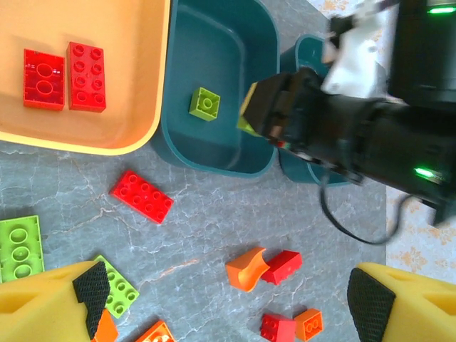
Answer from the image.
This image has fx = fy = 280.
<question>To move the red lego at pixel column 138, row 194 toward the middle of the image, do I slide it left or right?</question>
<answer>right</answer>
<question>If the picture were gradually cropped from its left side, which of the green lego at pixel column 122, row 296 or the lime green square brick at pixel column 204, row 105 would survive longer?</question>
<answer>the lime green square brick</answer>
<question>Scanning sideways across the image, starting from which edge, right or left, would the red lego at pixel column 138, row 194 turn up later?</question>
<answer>right</answer>
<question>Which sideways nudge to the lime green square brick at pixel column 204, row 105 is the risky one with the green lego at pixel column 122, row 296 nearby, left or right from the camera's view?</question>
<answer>left</answer>
